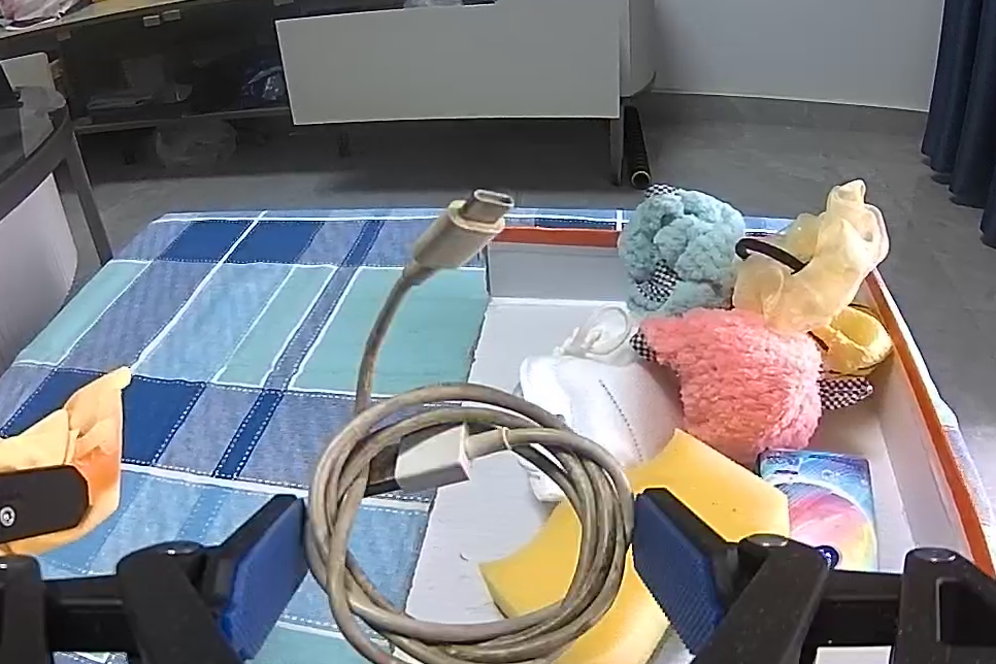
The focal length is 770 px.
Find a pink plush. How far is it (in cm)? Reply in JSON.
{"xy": [750, 386], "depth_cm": 28.6}
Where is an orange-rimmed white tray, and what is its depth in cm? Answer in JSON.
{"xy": [550, 278], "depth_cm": 42.9}
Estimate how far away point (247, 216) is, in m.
0.57
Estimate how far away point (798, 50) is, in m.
1.45
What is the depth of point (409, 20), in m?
1.15
